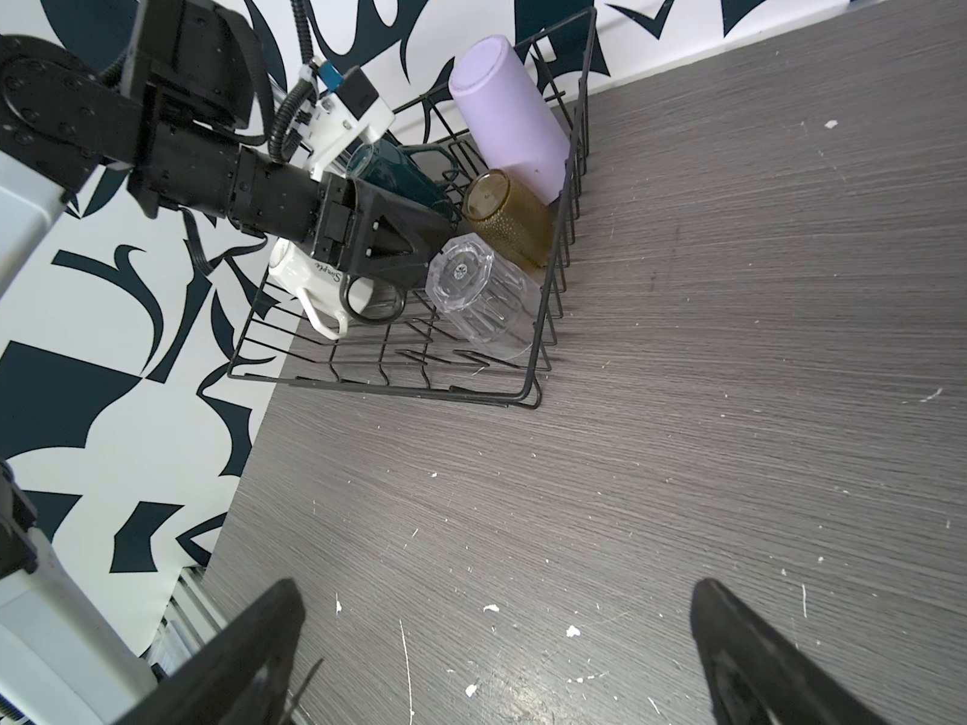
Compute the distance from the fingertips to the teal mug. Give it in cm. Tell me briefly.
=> roughly 43.9 cm
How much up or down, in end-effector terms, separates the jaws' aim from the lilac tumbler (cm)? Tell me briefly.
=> 10.4 cm up in the wrist view.
